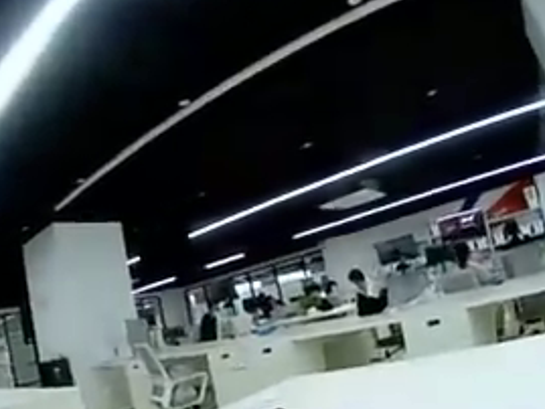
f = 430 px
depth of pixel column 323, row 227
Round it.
17 ft
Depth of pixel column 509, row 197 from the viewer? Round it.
16 ft
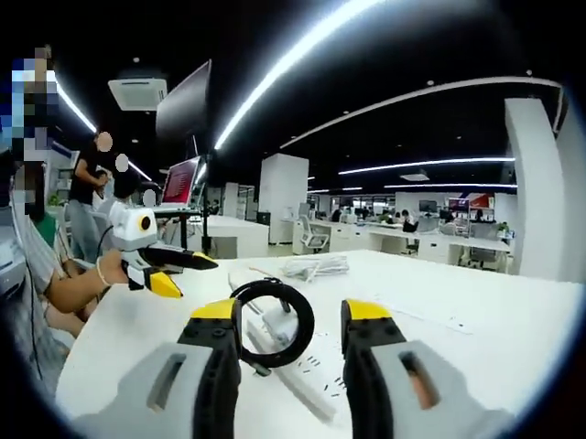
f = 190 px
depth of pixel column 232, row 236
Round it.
7 ft
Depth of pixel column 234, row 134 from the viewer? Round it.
14 ft
